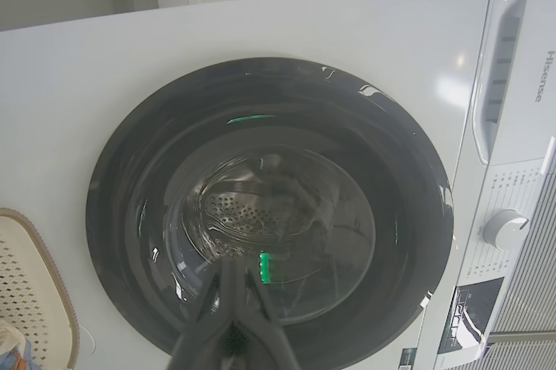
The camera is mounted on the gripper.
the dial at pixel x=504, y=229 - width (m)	0.047
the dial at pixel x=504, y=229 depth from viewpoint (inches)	18.4
